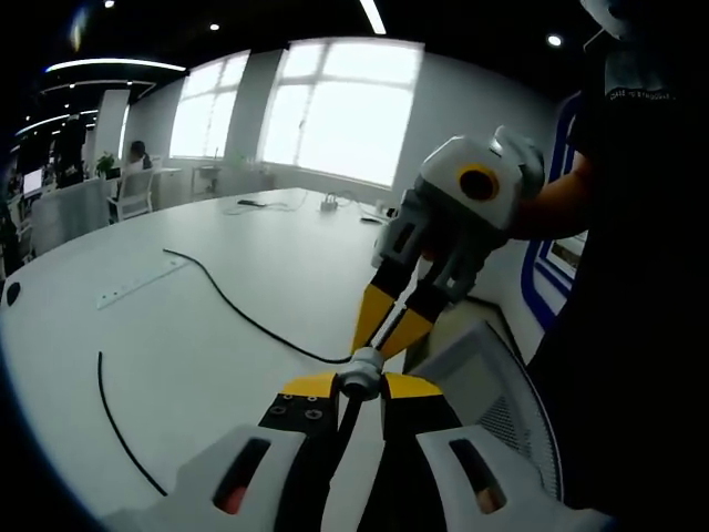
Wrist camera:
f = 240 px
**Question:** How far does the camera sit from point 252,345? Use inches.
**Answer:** It's 13.8in away.

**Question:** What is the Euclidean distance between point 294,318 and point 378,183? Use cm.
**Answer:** Roughly 230.5cm in a straight line.

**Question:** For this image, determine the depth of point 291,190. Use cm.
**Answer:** Approximately 197.2cm.

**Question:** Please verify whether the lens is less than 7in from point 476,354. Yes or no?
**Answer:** no

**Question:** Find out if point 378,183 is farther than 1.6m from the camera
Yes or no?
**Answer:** yes

